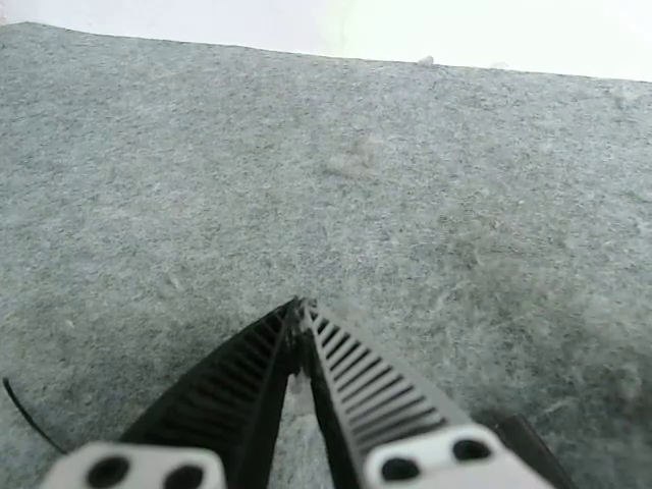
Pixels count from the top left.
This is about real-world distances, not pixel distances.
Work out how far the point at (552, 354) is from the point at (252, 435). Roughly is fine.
It's about 17 centimetres.

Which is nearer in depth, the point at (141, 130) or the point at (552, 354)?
Pretty sure it's the point at (552, 354).

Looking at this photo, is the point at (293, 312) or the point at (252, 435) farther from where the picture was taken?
The point at (293, 312) is further.

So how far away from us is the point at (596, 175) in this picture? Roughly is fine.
30 centimetres or so.

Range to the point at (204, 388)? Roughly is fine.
The point at (204, 388) sits about 9 centimetres away.

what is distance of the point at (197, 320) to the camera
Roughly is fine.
I'd say 22 centimetres.

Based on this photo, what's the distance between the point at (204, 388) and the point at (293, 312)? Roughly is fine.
Around 4 centimetres, point to point.

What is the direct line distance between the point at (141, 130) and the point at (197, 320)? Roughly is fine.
It's about 18 centimetres.

